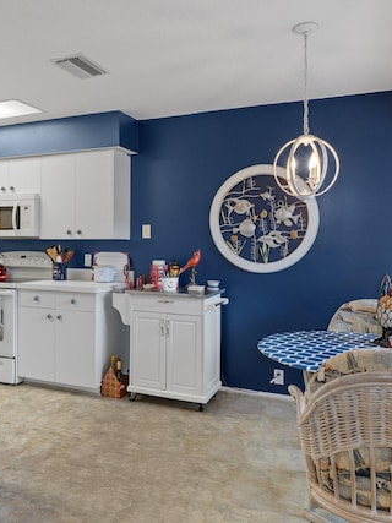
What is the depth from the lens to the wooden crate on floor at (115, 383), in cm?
378.7
